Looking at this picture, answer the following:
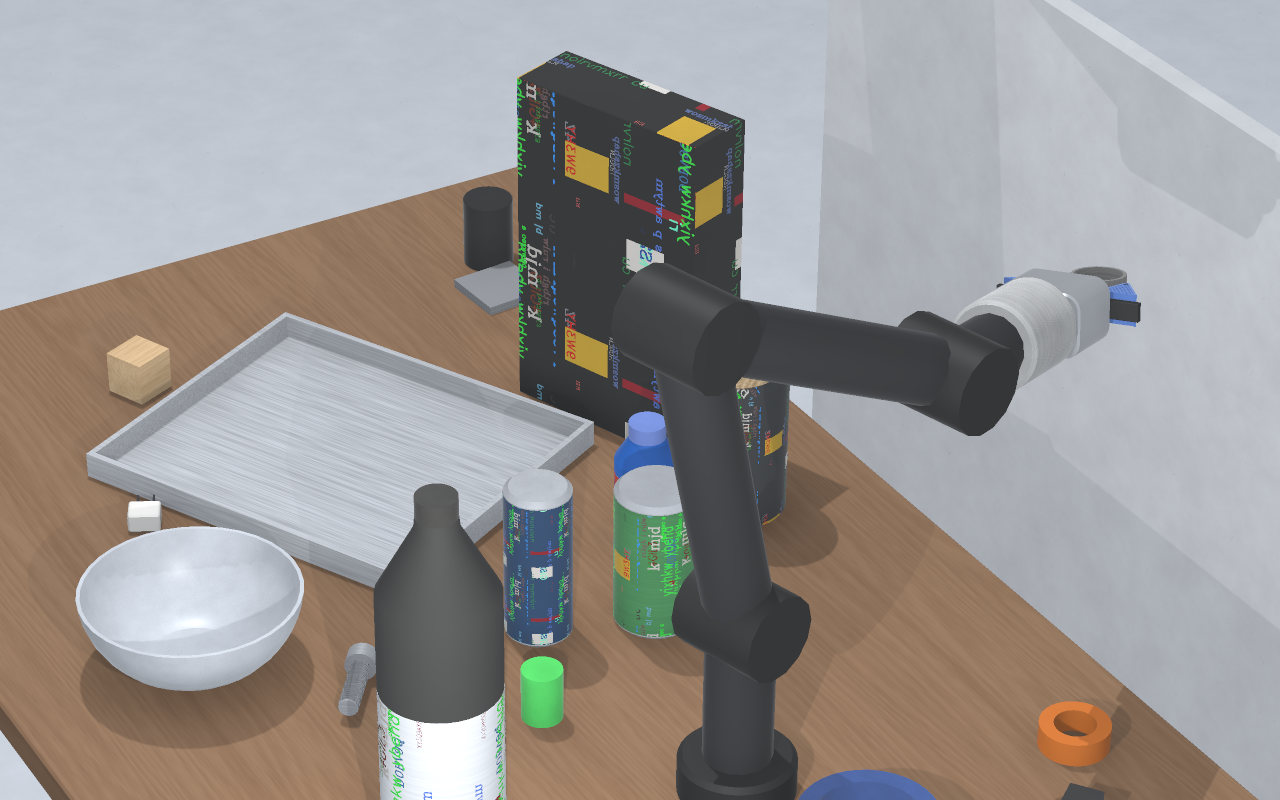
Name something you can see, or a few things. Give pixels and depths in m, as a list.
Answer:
- cylinder (542, 692): 2.767 m

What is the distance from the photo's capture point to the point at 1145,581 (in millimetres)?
3426

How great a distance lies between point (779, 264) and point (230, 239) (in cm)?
70.1

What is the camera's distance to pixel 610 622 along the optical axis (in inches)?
114.13

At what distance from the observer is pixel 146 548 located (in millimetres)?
2884

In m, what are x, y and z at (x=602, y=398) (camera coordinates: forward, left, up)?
(3.115, 0.031, 0.001)

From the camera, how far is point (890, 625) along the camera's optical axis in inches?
114.13

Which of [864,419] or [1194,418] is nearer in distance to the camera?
[1194,418]

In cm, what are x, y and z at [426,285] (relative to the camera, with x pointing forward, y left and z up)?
(332.6, 18.9, 10.2)

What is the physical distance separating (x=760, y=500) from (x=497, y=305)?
40.4 centimetres

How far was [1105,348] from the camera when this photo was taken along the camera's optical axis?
3.379 metres

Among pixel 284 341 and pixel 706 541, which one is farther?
pixel 284 341

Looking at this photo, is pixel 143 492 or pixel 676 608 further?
pixel 143 492

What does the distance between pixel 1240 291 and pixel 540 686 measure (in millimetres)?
775

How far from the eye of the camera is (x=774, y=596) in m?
2.609

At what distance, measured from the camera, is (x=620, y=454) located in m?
2.948

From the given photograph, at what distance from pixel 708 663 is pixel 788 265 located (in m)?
2.129

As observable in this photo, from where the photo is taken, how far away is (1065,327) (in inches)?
106.54
